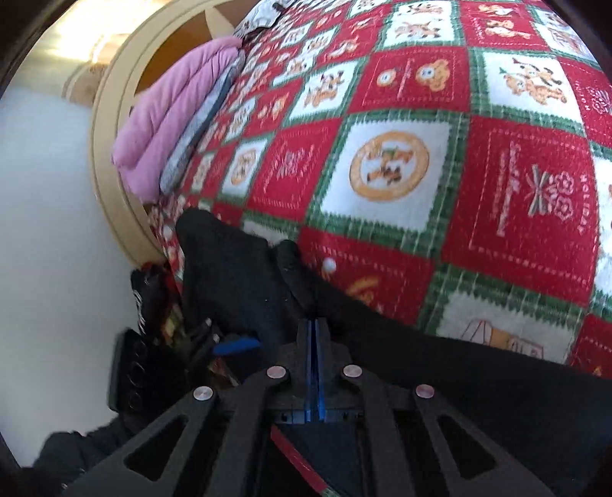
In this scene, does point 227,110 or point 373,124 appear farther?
point 227,110

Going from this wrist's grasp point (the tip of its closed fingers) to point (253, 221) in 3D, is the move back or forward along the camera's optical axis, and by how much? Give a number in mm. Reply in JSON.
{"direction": "forward", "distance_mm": 84}

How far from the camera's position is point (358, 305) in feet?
0.407

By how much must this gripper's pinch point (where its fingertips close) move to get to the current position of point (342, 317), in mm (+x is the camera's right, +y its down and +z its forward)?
(18, -6, -2)

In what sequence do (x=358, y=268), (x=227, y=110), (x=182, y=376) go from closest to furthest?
(x=358, y=268), (x=182, y=376), (x=227, y=110)

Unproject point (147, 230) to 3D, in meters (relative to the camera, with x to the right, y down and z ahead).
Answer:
(-0.710, -0.142, 0.852)

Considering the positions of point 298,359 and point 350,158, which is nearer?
point 298,359

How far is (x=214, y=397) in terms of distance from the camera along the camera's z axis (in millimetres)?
63

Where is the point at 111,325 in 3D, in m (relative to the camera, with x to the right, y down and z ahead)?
(-0.989, 0.314, 0.840)

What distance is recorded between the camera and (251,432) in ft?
0.160

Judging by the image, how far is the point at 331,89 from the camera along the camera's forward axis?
0.551 ft

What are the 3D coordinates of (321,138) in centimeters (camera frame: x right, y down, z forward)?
(1.0, -9.5, 16.1)

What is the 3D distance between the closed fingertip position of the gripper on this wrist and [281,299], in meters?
0.035

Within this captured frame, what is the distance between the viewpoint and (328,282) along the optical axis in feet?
0.460

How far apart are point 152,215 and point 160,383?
816 mm

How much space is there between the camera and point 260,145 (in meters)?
0.232

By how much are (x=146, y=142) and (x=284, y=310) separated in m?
0.615

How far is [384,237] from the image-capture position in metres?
0.119

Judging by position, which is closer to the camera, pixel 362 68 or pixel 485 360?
pixel 485 360

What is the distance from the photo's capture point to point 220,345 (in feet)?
0.689

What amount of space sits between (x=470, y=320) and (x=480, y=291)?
13mm

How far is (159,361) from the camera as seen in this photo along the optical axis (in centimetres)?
19.1

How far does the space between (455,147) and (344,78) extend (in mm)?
131

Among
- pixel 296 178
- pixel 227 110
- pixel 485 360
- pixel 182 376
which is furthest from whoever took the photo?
pixel 227 110

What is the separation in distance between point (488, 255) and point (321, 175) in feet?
0.386

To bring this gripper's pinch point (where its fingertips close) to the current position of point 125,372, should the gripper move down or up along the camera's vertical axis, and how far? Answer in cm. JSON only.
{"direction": "down", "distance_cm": 6.3}

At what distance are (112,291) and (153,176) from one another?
714 millimetres
